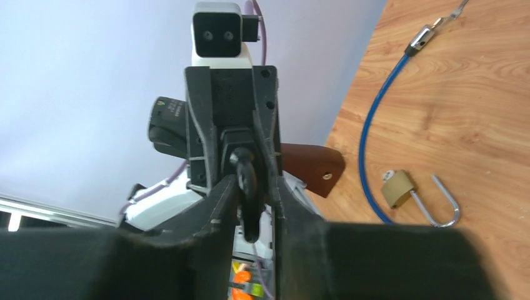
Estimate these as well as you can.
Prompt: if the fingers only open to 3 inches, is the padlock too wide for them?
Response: No.

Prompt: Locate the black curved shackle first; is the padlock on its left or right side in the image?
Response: Right.

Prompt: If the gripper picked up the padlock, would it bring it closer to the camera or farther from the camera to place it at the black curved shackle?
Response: Closer.

